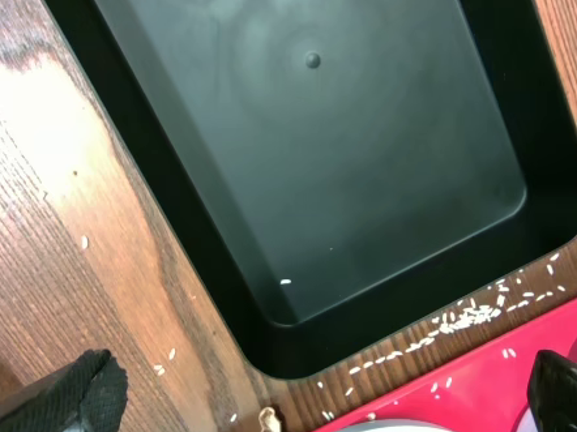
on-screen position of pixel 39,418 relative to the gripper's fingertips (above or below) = below
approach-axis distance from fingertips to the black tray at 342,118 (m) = 0.152
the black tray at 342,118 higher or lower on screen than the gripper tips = higher
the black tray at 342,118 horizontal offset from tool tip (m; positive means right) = 0.009
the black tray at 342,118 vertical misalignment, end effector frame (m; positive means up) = 0.024
